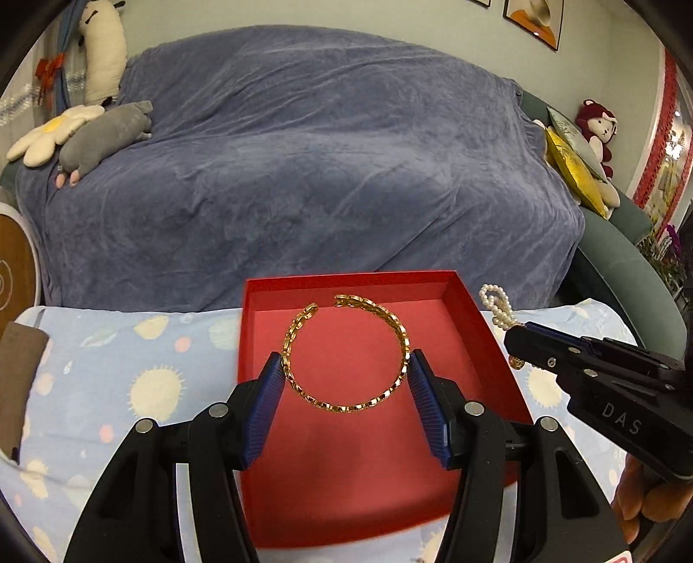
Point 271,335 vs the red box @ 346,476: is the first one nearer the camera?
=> nope
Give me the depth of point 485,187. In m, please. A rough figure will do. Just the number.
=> 0.70
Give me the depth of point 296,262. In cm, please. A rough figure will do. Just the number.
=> 69
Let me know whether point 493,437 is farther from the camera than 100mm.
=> nope
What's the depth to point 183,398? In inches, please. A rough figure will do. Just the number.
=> 8
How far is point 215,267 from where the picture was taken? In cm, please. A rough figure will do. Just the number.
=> 67
